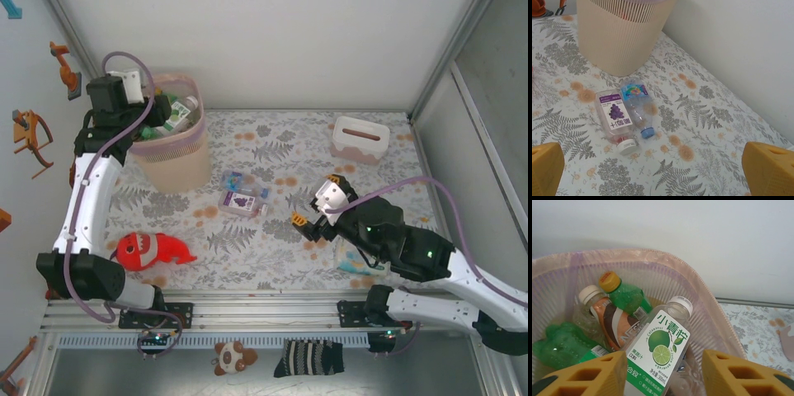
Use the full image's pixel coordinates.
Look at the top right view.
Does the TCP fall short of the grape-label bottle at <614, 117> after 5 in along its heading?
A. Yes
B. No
A

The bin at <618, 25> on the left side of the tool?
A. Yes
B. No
A

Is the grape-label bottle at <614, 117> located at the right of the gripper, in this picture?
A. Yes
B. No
B

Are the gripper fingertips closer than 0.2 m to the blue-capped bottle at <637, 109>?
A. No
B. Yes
A

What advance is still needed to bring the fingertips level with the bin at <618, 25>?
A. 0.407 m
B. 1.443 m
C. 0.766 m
A

